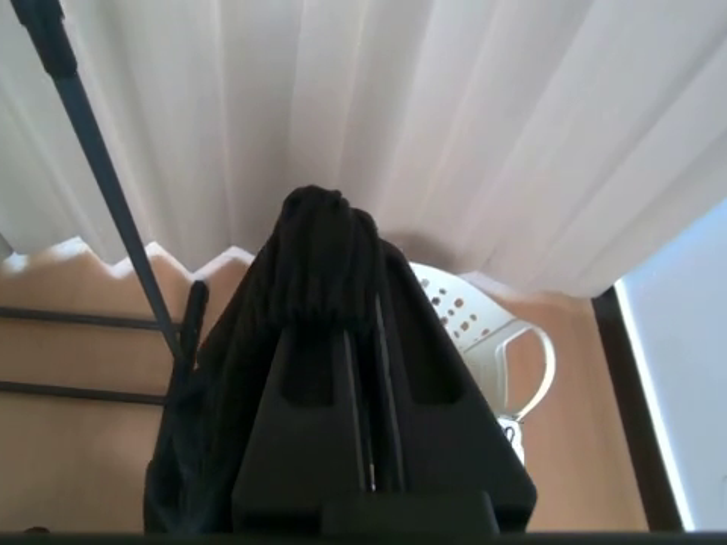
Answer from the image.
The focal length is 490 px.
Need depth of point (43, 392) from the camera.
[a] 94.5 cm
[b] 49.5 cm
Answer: a
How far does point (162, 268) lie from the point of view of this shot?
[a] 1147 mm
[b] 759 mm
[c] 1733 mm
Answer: a
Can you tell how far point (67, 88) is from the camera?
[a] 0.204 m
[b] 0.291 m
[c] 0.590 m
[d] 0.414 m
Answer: d
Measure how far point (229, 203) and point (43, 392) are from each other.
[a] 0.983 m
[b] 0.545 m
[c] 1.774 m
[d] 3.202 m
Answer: b
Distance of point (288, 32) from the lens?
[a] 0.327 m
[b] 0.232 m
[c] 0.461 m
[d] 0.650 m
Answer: d
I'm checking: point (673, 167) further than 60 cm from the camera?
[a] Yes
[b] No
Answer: a
